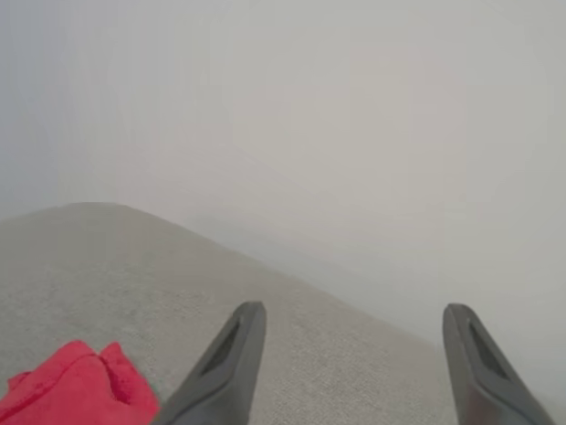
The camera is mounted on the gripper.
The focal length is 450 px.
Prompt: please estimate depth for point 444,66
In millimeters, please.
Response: Somewhere near 497 mm.

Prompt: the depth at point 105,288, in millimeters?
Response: 474 mm.

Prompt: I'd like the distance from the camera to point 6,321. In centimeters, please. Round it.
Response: Approximately 42 cm.

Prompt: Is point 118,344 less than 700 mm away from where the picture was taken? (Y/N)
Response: Y

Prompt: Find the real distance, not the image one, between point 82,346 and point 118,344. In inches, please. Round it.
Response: It's about 2 in.

